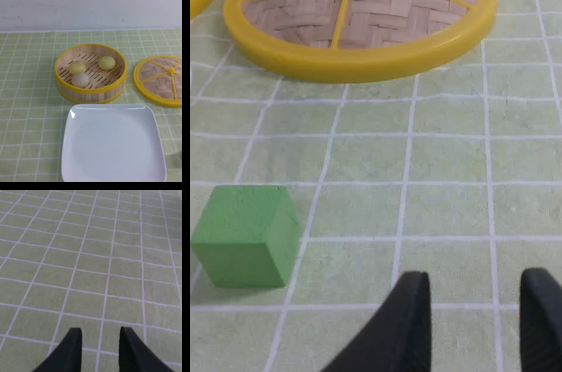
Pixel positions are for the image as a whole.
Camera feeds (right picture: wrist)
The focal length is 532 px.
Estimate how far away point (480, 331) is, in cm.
22.3
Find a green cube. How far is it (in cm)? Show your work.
Pixel: (241, 235)
Opposite edges: (190, 236), (300, 236)
Apparent size = 300 - 190 = 110 px
True size ≈ 5.0 cm
Distance from the camera = focal length × true size / apparent size = 532 × 5.0 / 110 = 24.2 cm
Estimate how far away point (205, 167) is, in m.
0.302
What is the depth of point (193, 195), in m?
0.287
